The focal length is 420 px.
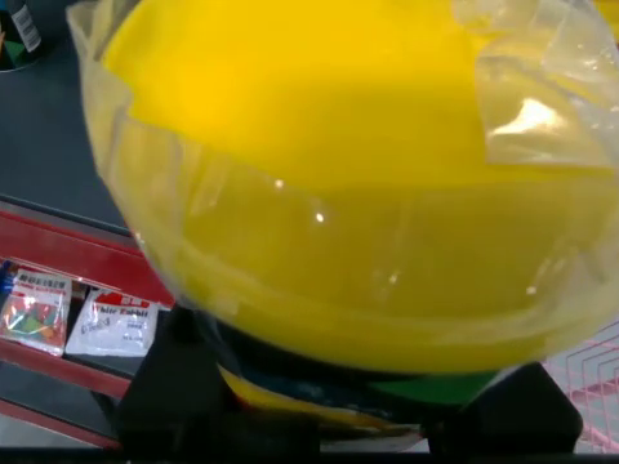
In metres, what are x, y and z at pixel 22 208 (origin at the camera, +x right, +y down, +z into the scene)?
(-0.202, -0.017, 0.287)

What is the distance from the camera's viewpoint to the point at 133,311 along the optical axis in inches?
25.40

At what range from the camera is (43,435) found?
93.4 centimetres

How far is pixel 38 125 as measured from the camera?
0.336 meters

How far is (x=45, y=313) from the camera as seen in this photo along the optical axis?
64.0cm

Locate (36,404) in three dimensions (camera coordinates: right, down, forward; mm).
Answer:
(-623, 394, 931)

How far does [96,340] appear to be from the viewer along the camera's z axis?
0.632 metres

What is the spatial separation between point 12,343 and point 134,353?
0.196 metres

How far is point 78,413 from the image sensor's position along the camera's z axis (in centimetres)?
92.8

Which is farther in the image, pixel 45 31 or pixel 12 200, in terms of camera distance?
pixel 45 31

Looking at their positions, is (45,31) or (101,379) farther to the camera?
(101,379)

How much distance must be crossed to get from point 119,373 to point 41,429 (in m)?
0.512

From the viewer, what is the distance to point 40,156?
12.41 inches

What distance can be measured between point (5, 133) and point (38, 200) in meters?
0.087

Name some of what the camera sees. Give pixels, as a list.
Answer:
- held can (353, 168)

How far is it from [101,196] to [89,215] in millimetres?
18

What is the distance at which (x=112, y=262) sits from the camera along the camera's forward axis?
279 millimetres

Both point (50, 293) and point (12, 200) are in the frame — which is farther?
point (50, 293)
